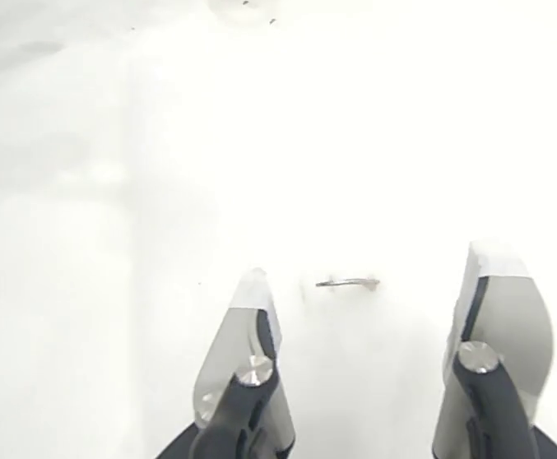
In this image, is the point at (341, 175) over 5 inches away from the camera? Answer yes or no.
Answer:
yes
In this image, is the point at (222, 6) over 15 inches away from the camera? Answer yes or no.
Answer:
no
In this image, is the point at (345, 62) over 20 inches away from the camera? Answer yes or no.
Answer:
no
In this image, is the point at (341, 454) over 9 inches away from the camera? Answer yes or no.
Answer:
no
In this image, is the point at (542, 9) over 22 inches away from the camera? Answer yes or no.
Answer:
no
In this image, is the point at (163, 76) over 4 inches away from the camera? Answer yes or no.
Answer:
yes
